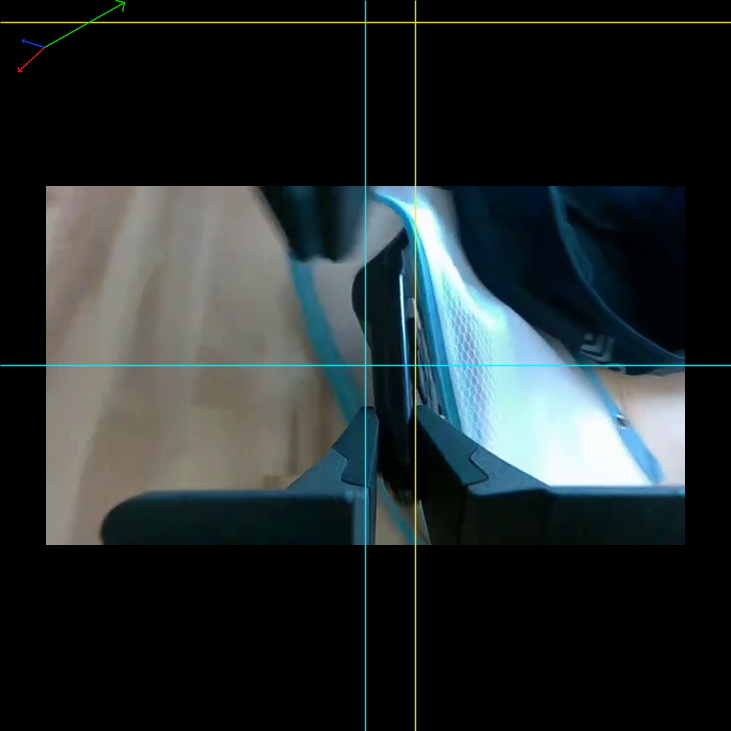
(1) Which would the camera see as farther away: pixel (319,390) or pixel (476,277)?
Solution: Pixel (476,277)
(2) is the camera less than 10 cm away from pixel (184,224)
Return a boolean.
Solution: False
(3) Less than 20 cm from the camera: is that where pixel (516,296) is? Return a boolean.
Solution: False
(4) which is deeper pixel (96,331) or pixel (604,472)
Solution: Pixel (604,472)
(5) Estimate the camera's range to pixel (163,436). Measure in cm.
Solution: Approximately 18.3 cm
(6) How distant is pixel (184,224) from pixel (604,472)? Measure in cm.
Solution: Approximately 36.7 cm
